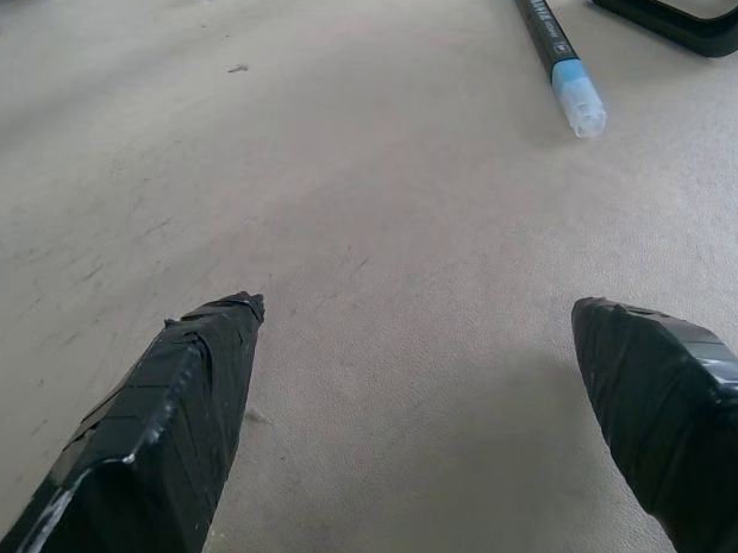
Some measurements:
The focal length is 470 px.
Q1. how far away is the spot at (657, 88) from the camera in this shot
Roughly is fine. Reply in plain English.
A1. Approximately 0.16 m.

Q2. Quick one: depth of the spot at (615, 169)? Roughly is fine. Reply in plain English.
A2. I'd say 0.14 m.

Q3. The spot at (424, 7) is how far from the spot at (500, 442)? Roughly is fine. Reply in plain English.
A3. It's about 0.20 m.

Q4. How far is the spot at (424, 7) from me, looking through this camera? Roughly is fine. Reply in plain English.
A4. Close to 0.22 m.

